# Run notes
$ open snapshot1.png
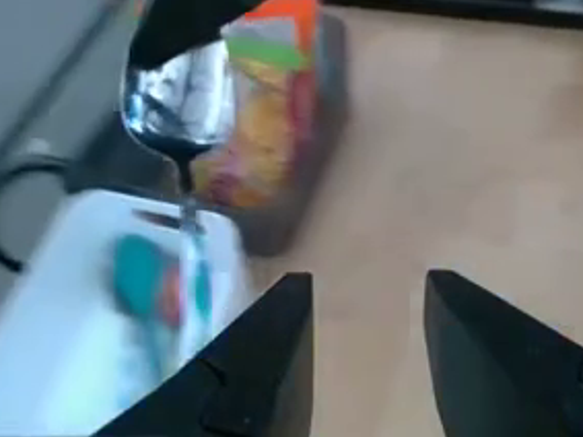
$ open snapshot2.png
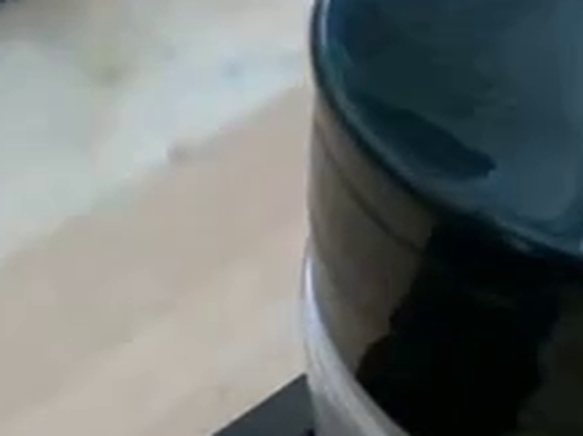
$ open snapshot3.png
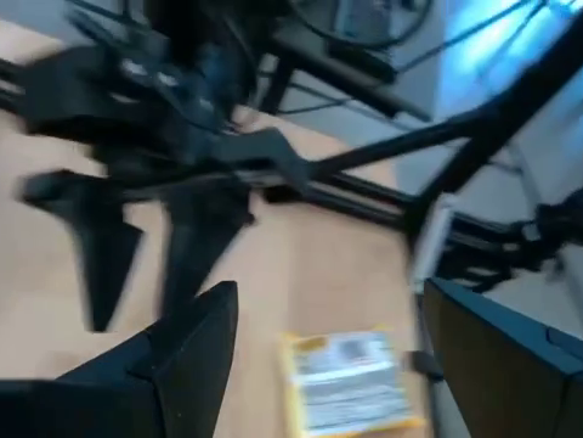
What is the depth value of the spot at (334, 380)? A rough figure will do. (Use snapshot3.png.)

42 cm

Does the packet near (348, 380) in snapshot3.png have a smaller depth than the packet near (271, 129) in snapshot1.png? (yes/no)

yes

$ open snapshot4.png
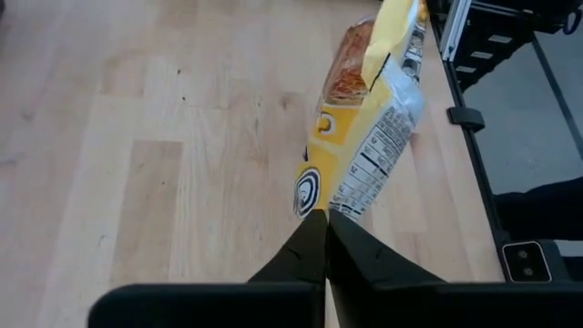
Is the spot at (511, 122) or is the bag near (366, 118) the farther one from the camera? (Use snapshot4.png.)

the spot at (511, 122)

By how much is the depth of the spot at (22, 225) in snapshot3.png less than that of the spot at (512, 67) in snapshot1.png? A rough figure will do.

14 cm

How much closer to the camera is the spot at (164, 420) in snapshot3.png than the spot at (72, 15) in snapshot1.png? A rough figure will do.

214 cm

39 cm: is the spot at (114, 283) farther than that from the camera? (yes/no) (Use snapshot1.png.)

yes

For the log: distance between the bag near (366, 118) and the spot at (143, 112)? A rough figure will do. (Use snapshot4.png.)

28 cm

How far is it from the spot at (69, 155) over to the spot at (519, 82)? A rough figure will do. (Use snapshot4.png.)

225 cm

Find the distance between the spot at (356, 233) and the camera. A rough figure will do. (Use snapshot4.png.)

8 cm

